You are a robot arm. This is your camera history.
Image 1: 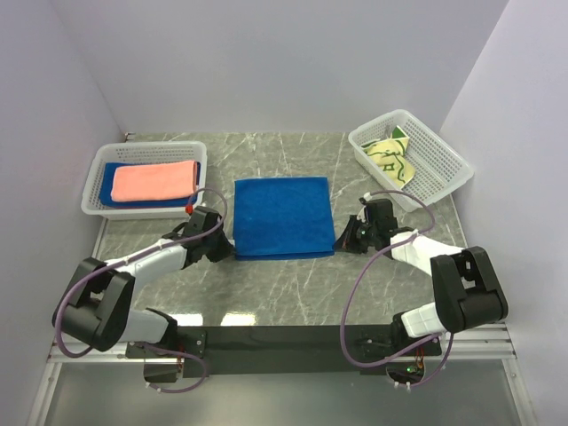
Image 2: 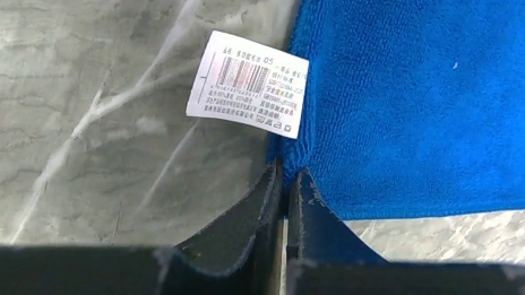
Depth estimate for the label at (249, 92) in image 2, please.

5.5 inches.

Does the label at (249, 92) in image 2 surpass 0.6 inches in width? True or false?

True.

